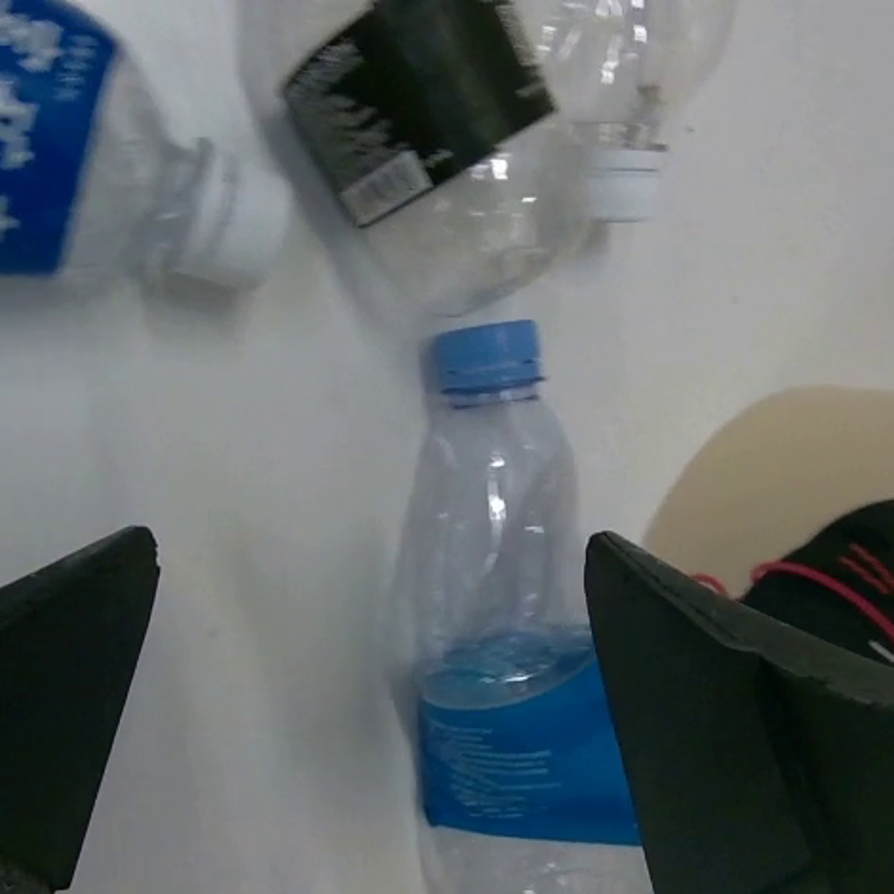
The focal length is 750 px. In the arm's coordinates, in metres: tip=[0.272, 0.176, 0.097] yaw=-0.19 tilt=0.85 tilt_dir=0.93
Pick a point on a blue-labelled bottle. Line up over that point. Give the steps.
Blue-labelled bottle: pixel (524, 788)
Going straight down, the gripper lands at: (253, 481)
Offset right in the picture ≈ 0.069 m
Offset up in the picture ≈ -0.093 m
Picture right, in the arm's axes = (cos(yaw), sin(yaw)) = (cos(-0.19), sin(-0.19)) = (0.982, -0.189)
Picture up, in the arm's axes = (-sin(yaw), cos(yaw)) = (0.189, 0.982)
Move = offset right × picture right + offset up × picture up = 0.069 × (0.982, -0.189) + (-0.093) × (0.189, 0.982) = (0.050, -0.104) m
New position = tip + move = (0.272, 0.176) + (0.050, -0.104) = (0.322, 0.072) m
Length of the move = √(0.050² + (-0.104)²) = 0.115 m
Lined up before the move (within 0.02 m)? 0.115 ≥ 0.02, so no
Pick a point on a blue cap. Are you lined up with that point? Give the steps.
Blue cap: pixel (482, 360)
Going straight down, the gripper lands at: (253, 481)
Offset right in the picture ≈ 0.062 m
Offset up in the picture ≈ 0.035 m
Picture right, in the arm's axes = (cos(yaw), sin(yaw)) = (cos(-0.19), sin(-0.19)) = (0.982, -0.189)
Picture up, in the arm's axes = (-sin(yaw), cos(yaw)) = (0.189, 0.982)
Move = offset right × picture right + offset up × picture up = 0.062 × (0.982, -0.189) + 0.035 × (0.189, 0.982) = (0.067, 0.023) m
New position = tip + move = (0.272, 0.176) + (0.067, 0.023) = (0.339, 0.199) m
Length of the move = √(0.067² + 0.023²) = 0.071 m
Lined up (within 0.02 m)? 0.071 ≥ 0.02, so no
